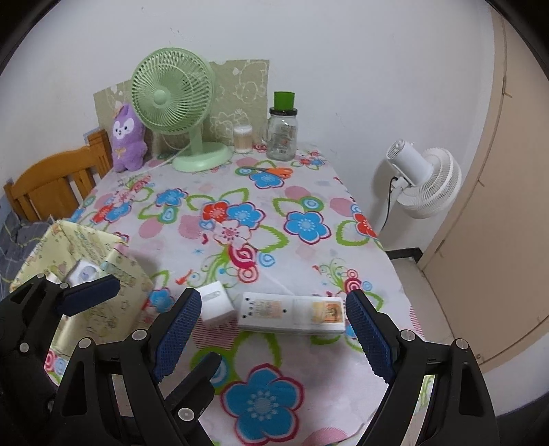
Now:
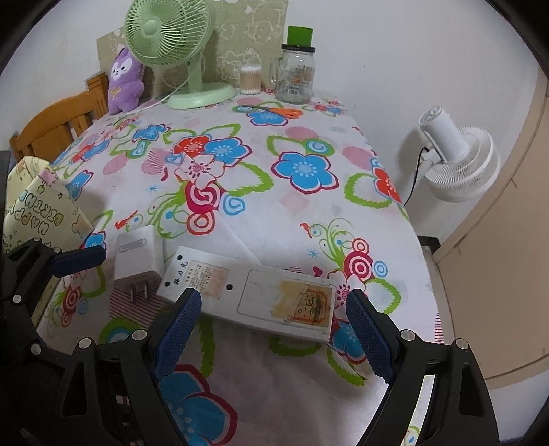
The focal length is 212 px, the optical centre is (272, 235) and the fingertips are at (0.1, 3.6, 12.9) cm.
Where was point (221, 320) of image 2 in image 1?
[282, 331]
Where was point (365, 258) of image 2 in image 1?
[356, 281]
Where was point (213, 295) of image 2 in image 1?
[277, 317]
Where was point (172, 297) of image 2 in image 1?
[251, 324]
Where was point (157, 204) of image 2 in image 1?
[208, 263]
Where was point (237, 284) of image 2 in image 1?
[288, 308]
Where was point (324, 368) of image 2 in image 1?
[346, 347]
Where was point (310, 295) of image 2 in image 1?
[330, 307]
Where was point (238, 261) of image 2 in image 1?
[283, 296]
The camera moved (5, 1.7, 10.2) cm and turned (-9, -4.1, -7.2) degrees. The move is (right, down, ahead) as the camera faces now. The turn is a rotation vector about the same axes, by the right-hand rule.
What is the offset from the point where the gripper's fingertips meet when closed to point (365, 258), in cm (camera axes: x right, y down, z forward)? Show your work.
Same point in image 1: (356, 281)
Lens distortion: small
Corrected for the turn = (356, 281) rotated by (9, 4.1, 7.2) degrees = (367, 259)
Parallax in x = 367 − 365 = 2 px, too small to triangulate
Estimated depth ≈ 17.7 cm
Right of the camera ≈ 8.4 cm
Down from the camera ≈ 2.1 cm
Offset = (right, down, depth) − fingertips = (8.4, 2.1, 17.7) − (0.1, 3.6, 12.9) = (8.3, -1.5, 4.8) cm
Between the fingers? no
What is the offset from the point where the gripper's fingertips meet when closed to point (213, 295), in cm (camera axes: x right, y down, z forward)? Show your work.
Same point in image 1: (277, 317)
Lens distortion: small
Corrected for the turn = (277, 317) rotated by (9, 4.1, 7.2) degrees = (284, 282)
Parallax in x = 284 − 213 = 71 px
Pixels from centre = 284 − 272 = 12 px
Depth = (focal length × move right − pixels from centre × move ahead) / parallax = (212 × 5 − 12 × 10.2) / 71 = (1060 − 122.4) / 71 = 937.6 / 71 = 13.2 cm
Right of the camera ≈ -3.9 cm
Down from the camera ≈ 4.0 cm
Offset = (right, down, depth) − fingertips = (-3.9, 4.0, 13.2) − (0.1, 3.6, 12.9) = (-4.0, 0.4, 0.3) cm
Between the fingers? maybe
